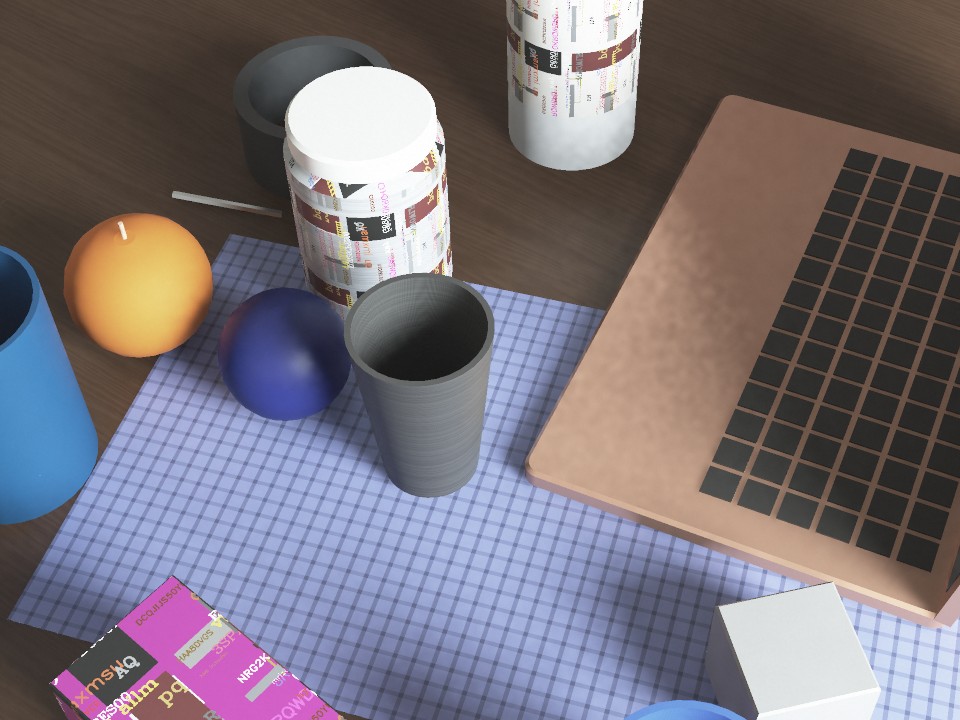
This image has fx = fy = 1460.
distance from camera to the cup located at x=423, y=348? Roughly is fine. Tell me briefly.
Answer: Its depth is about 70 centimeters.
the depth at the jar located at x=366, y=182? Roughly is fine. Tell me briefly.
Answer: 70 centimeters, roughly.
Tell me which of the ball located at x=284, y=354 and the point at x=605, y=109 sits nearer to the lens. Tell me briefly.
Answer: The ball located at x=284, y=354 is the nearer one.
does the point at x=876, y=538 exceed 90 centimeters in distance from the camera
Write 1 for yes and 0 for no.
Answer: 0
